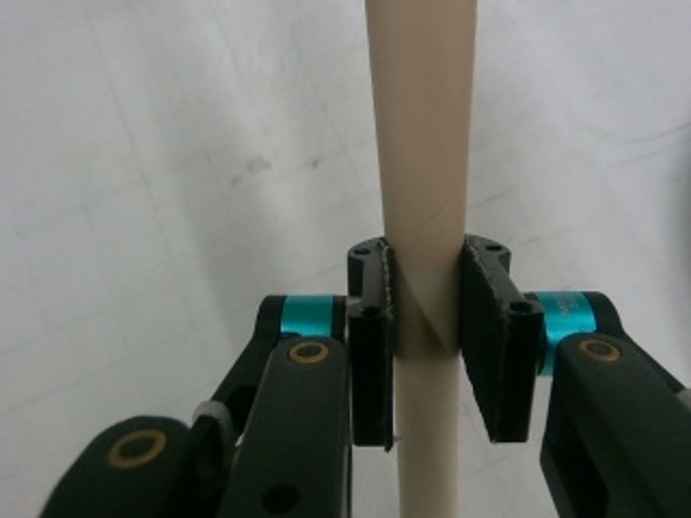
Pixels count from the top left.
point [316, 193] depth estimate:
16.7 cm
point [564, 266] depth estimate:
15.2 cm
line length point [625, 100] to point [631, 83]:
0.8 cm
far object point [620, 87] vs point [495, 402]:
point [620, 87]
